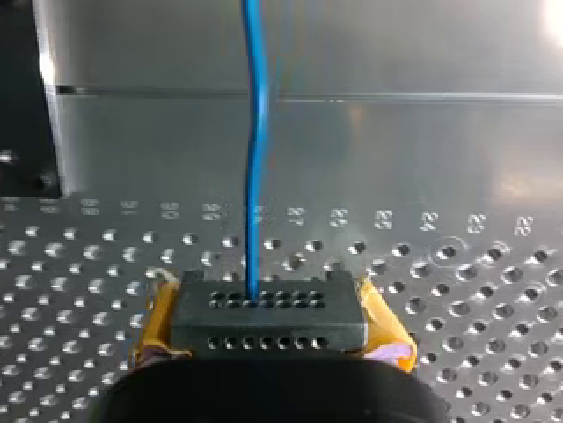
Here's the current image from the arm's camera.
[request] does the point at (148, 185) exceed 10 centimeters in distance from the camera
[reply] yes
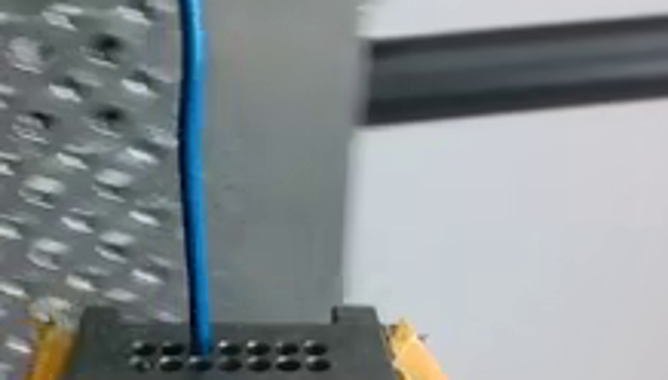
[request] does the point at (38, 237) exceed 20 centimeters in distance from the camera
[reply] yes
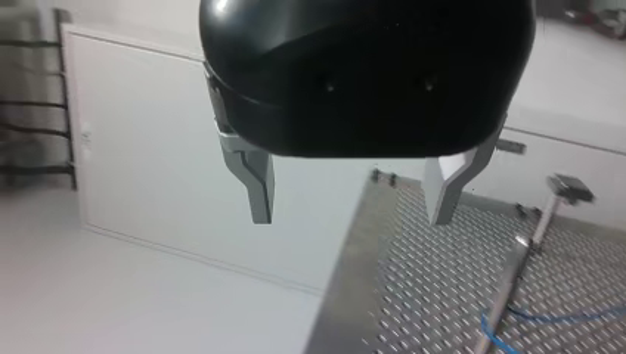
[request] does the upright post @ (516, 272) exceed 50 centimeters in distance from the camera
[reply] no
